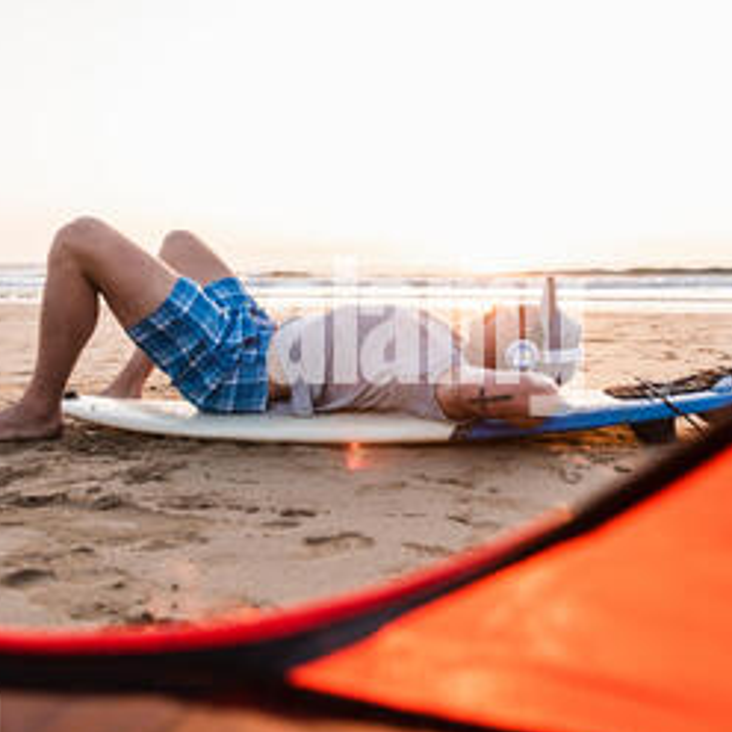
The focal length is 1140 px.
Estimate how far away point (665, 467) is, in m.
1.299
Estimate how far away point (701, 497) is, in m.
1.295
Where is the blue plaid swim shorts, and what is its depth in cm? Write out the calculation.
Location: (211, 343)
Edge pixels: (169, 293), (264, 408)
Size in pixels = √((264 − 169)² + (408 − 293)²) = 149 px
Actual size ≈ 37.5 cm
Depth = focal length × actual size / size in pixels = 1140 × 37.5 / 149 = 286.9 cm
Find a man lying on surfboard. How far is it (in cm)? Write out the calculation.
Location: (270, 355)
Edge pixels: (45, 326), (571, 367)
Size in pixels = √((571 − 45)² + (367 − 326)²) = 528 px
Actual size ≈ 132.1 cm
Depth = focal length × actual size / size in pixels = 1140 × 132.1 / 528 = 285.2 cm
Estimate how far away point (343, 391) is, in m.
2.960
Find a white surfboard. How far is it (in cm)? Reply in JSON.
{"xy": [388, 426], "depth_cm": 274.9}
